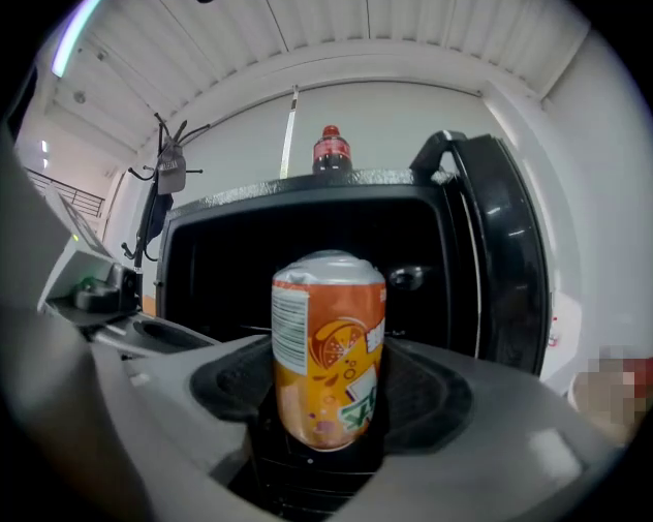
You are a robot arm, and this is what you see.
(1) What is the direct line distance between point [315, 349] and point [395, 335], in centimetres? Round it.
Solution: Just about 17 centimetres.
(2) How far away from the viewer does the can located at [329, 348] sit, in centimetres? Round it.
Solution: 6 centimetres or so.
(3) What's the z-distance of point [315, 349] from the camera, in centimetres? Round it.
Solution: That's 6 centimetres.
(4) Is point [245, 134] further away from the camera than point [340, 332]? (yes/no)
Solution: Yes
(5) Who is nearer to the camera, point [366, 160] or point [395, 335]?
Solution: Point [395, 335].
